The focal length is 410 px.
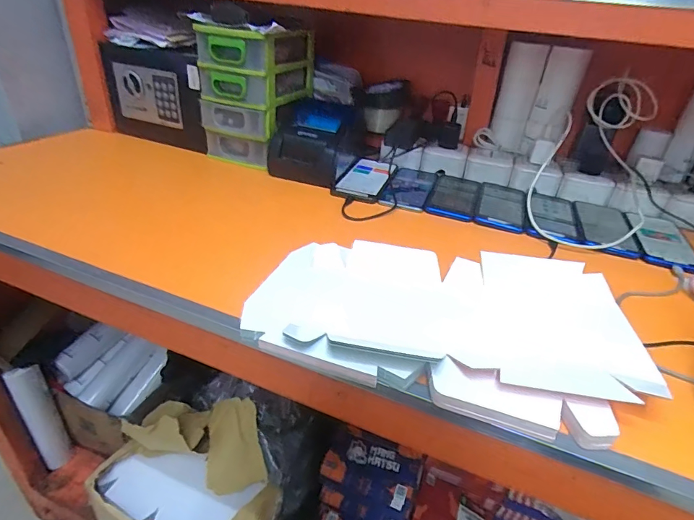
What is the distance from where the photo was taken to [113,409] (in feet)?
3.147

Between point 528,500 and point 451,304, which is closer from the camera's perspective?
point 451,304

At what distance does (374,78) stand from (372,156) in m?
0.180

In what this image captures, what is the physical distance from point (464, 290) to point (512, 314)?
53 mm

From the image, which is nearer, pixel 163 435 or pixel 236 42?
pixel 236 42

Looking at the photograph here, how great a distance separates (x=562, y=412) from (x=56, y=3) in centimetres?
108.0

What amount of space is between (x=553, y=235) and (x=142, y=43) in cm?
78.9

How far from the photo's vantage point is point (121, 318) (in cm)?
105.4

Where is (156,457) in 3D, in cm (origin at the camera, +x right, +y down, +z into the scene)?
(-39.0, 40.5, 84.2)

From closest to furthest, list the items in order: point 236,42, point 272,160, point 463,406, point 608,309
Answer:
point 463,406 → point 608,309 → point 236,42 → point 272,160

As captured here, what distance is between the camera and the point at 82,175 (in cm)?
83.7

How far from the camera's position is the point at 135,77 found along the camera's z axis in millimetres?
793

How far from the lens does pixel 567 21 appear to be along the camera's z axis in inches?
19.76

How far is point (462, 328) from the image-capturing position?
407mm

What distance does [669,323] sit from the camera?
539 millimetres

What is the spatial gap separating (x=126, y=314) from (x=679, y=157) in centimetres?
125.1

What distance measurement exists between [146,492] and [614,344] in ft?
2.812

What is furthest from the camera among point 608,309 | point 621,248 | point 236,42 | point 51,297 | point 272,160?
point 51,297

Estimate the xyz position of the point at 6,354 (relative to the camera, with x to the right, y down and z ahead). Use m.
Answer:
(-0.683, 0.191, 0.823)

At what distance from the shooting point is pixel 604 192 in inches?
27.52

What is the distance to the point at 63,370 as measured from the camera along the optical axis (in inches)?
37.14

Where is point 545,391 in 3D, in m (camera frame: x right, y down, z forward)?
(0.160, 0.107, 0.332)

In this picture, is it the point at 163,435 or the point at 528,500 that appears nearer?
the point at 163,435
